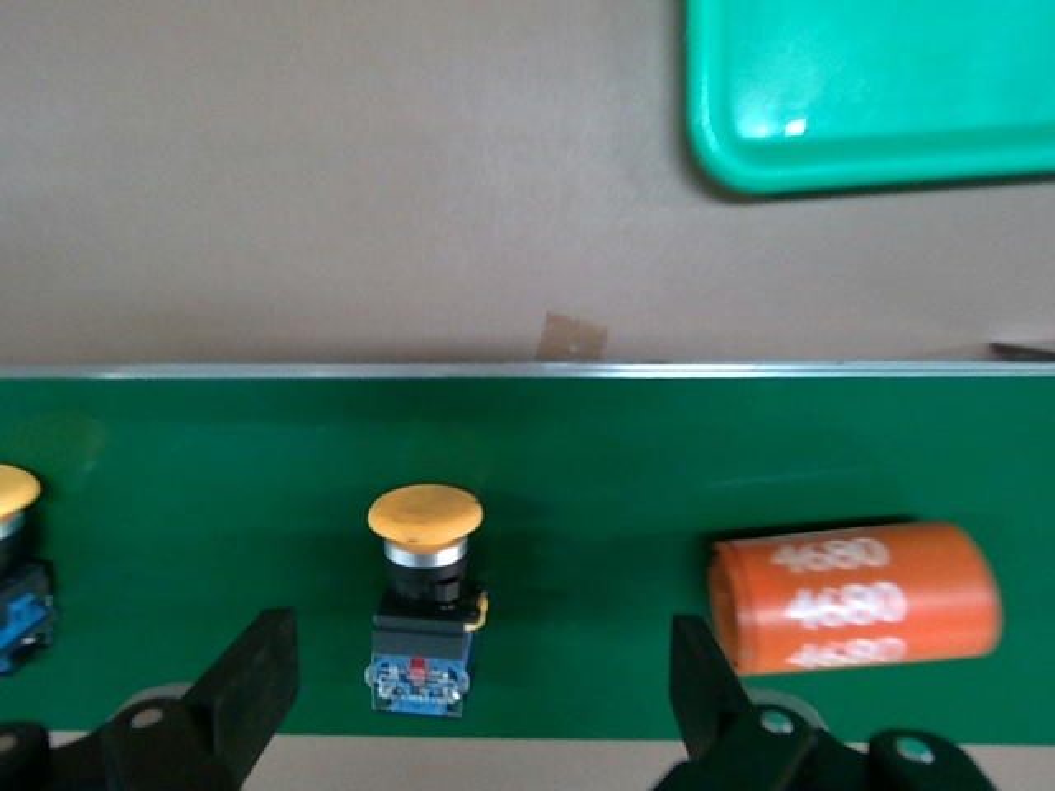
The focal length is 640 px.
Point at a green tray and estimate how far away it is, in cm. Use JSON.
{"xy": [818, 94], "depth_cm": 26.5}
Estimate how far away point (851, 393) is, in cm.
22.1
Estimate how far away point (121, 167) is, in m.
0.280
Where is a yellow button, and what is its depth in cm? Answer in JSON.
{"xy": [426, 518], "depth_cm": 21.3}
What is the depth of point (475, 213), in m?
0.279
